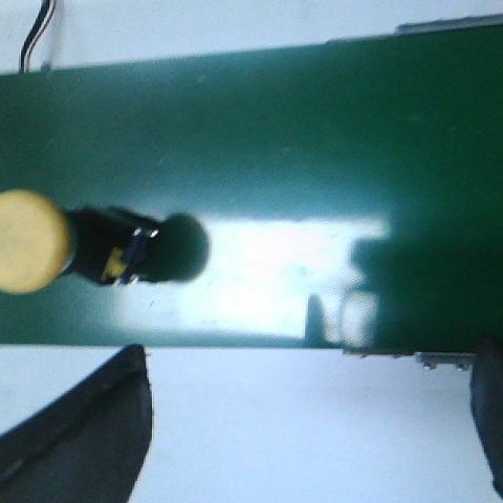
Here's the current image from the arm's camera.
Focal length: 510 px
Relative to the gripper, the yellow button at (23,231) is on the left.
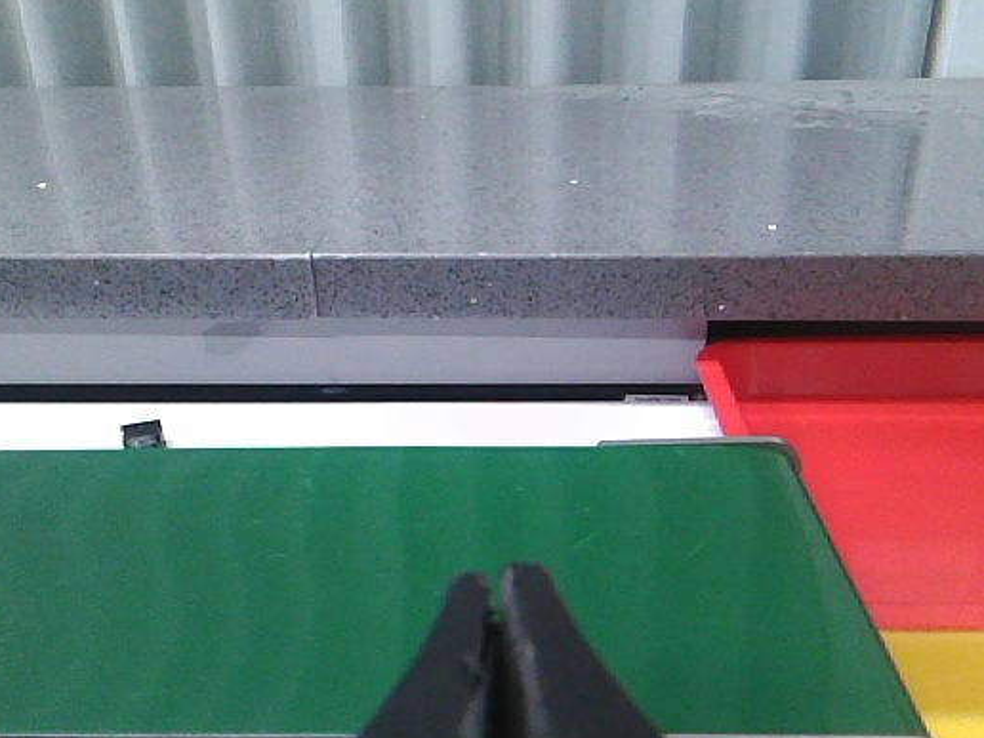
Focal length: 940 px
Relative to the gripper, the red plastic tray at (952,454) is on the right.
